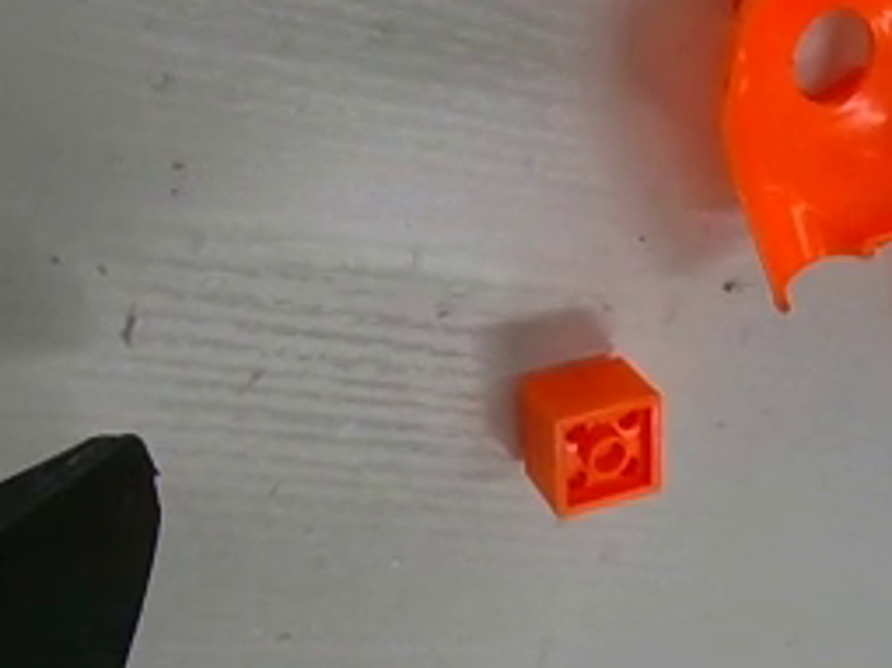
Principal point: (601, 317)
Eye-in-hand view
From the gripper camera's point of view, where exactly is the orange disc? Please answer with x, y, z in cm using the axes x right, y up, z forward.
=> (3.4, 2.2, 18.3)
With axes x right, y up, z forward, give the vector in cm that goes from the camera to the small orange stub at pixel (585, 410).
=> (-0.2, -1.3, 18.4)
